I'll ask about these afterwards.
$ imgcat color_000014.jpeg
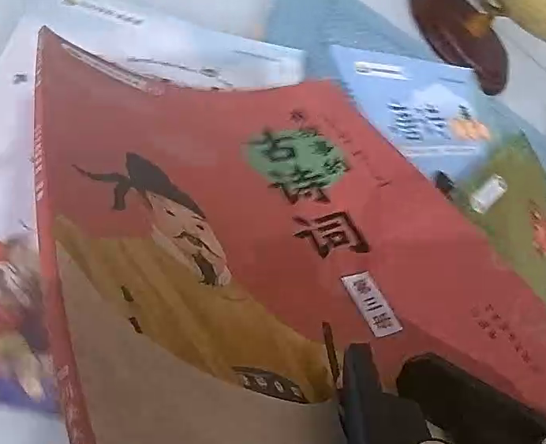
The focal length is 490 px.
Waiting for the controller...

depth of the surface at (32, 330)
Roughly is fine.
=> 166 millimeters
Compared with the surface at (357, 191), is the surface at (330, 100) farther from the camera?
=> Yep
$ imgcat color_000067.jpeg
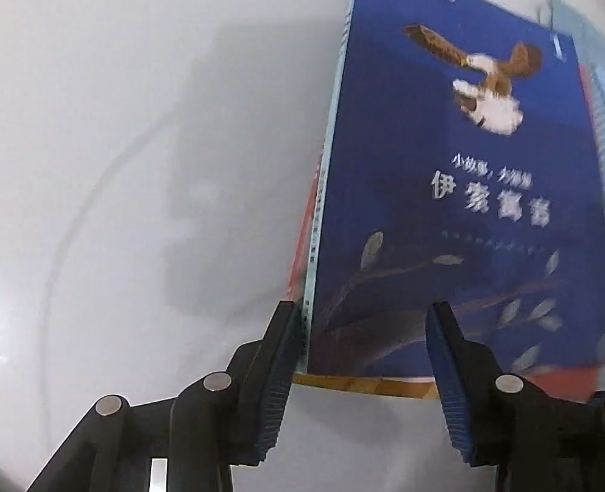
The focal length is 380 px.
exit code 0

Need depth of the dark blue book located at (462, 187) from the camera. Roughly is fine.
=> 139 millimeters
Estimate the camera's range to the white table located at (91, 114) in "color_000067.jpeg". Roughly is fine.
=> 131 millimeters
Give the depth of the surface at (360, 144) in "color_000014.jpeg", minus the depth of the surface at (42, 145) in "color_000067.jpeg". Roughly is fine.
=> 87 millimeters
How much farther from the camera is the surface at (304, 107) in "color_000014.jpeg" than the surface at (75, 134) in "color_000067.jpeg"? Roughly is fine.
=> 100 millimeters
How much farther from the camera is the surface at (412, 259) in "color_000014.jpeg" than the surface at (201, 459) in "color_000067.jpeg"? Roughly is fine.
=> 103 millimeters
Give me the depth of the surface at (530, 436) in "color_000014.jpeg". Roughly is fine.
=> 97 millimeters
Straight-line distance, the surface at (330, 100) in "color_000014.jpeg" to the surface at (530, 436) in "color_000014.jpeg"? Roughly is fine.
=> 182 millimeters
